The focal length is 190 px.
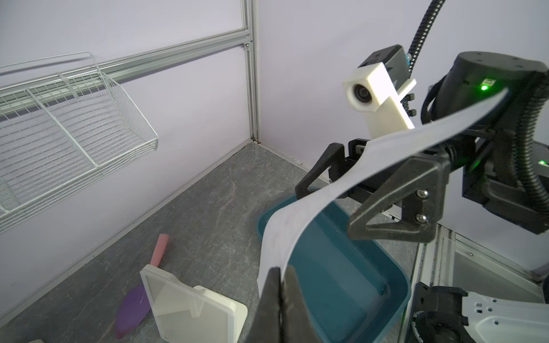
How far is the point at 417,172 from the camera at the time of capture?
136 mm

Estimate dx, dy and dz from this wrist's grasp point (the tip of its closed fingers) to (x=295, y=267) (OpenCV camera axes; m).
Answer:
(0.050, 0.198, 0.426)

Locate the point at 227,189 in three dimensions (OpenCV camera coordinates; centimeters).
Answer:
(-18.0, 7.0, 70.3)

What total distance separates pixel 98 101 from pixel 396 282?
77.5 centimetres

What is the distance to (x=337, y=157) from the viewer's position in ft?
0.69

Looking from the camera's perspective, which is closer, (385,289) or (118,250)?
(385,289)

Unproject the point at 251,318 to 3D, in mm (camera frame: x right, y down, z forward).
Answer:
(-58, 323, 444)

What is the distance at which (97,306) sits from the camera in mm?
448

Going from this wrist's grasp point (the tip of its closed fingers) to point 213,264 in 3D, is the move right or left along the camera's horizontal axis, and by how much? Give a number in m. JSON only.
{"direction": "left", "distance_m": 0.173}

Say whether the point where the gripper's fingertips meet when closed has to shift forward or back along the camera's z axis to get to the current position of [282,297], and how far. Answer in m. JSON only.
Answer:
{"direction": "back", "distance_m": 0.022}

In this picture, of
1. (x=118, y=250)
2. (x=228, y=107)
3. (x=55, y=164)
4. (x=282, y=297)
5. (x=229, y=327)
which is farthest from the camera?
(x=228, y=107)

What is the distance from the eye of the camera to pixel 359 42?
20.04 inches

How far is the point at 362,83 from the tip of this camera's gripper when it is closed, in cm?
13.9

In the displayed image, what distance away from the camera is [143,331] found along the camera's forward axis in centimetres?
42.1

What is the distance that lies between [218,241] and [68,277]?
0.37 meters

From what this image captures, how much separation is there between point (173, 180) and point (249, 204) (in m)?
0.28

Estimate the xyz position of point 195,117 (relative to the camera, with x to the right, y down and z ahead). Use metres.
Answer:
(-0.271, -0.163, 0.644)

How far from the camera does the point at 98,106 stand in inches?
16.23

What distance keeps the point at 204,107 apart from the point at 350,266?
0.65 metres

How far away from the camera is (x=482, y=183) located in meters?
0.17

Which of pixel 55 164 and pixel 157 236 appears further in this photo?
pixel 157 236

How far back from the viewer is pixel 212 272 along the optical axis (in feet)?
1.67

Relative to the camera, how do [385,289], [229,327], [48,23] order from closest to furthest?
[229,327] → [48,23] → [385,289]

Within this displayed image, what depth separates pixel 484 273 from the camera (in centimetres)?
53.3

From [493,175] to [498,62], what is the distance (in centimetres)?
8.8

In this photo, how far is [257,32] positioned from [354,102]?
25.94 inches

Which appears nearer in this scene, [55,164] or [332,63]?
[55,164]
